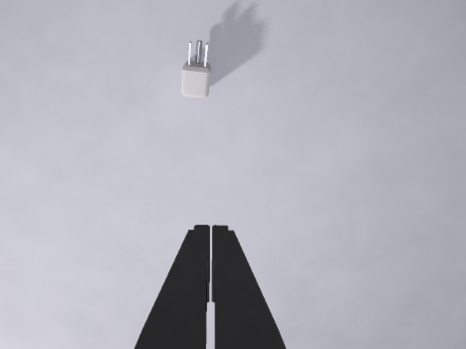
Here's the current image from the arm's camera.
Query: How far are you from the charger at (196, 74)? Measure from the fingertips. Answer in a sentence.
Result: Distance from the claw tips to the charger at (196, 74) is estimated at 7.5 inches.
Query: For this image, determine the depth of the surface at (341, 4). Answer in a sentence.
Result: The surface at (341, 4) lies at roughly 11.2 inches from the camera.
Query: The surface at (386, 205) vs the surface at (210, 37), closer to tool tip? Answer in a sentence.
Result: From the fingertips, the nearer of the surface at (386, 205) and the surface at (210, 37) is the surface at (210, 37).
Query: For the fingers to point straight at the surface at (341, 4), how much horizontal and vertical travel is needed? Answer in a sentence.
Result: The in-plane displacement between the gripper axis and the surface at (341, 4) amounts to 3.9 inches right and 2.5 inches up.
